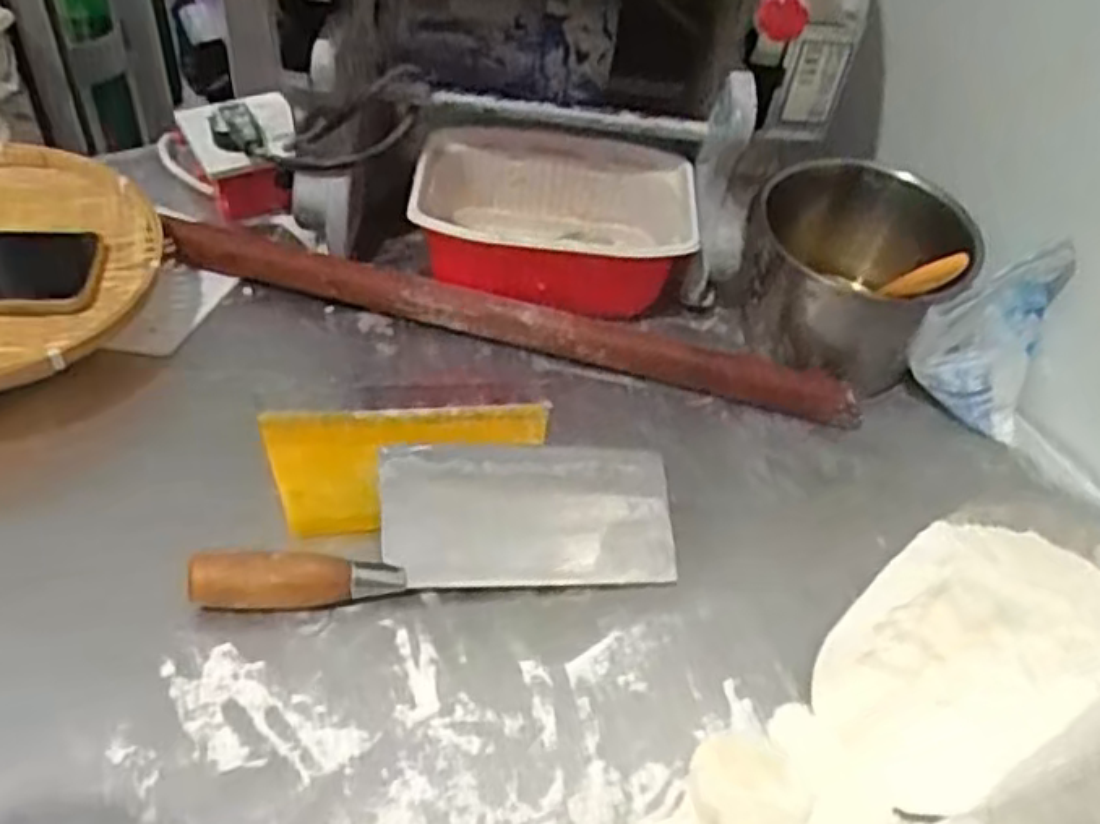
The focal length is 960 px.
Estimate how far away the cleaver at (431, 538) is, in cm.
58.2
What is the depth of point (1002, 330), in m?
0.623
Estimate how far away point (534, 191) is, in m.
0.684
